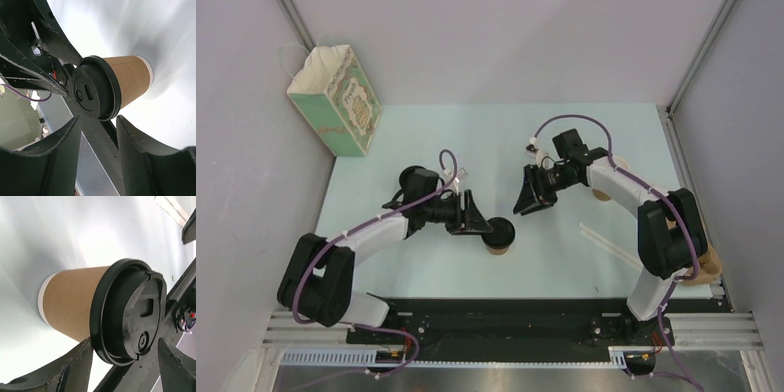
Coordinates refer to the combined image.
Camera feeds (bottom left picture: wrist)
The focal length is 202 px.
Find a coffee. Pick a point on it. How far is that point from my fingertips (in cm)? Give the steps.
Where the fingertips would meet: at (124, 342), depth ~ 14.9 cm
Coffee: at (71, 309), depth ~ 16.1 cm
Forward = object depth - fingertip depth = 16.1 - 14.9 = 1.2 cm
Right of the fingertips ~ -4.3 cm
Down from the fingertips ~ -2.5 cm
Straight-line distance = sqrt(forward**2 + right**2 + down**2) = sqrt(1.2**2 + (-4.3)**2 + (-2.5)**2) = 5.1 cm
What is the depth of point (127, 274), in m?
0.150
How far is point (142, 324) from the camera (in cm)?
15.9
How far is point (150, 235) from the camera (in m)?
0.336
